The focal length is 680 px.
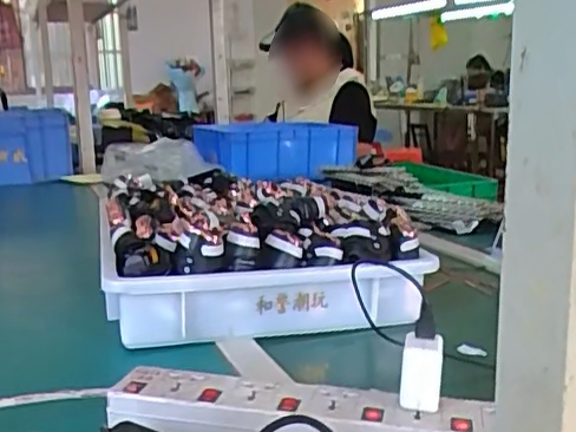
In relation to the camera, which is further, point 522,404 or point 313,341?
point 313,341

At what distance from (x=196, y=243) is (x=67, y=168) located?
2015mm

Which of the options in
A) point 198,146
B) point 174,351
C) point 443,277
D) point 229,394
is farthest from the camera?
point 198,146

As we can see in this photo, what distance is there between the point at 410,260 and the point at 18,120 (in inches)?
71.72

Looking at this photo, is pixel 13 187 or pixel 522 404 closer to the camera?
pixel 522 404

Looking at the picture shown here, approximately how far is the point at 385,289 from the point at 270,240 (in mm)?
142

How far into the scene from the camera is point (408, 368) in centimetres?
50.1

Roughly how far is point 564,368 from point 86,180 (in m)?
2.160

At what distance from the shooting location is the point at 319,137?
6.942 feet

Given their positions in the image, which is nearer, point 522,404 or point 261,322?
point 522,404

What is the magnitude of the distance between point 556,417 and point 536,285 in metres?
0.051

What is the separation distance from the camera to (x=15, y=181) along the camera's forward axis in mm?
2277

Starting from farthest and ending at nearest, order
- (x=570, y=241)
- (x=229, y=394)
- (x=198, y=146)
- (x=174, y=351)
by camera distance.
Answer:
(x=198, y=146)
(x=174, y=351)
(x=229, y=394)
(x=570, y=241)

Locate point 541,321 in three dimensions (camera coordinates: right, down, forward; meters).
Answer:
(0.097, 0.041, 0.263)

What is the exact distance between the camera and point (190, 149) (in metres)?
2.128

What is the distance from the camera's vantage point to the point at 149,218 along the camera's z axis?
82.5 centimetres

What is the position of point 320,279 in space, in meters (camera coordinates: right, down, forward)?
(0.035, 0.069, 0.747)

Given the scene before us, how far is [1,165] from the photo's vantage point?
225.4 cm

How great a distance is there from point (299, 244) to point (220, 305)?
10.9cm

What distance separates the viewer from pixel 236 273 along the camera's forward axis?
2.381 ft

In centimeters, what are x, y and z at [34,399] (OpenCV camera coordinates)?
(-20.4, 14.8, 55.1)

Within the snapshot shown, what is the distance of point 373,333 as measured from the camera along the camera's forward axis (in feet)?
2.601

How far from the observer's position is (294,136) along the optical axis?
2.076 meters
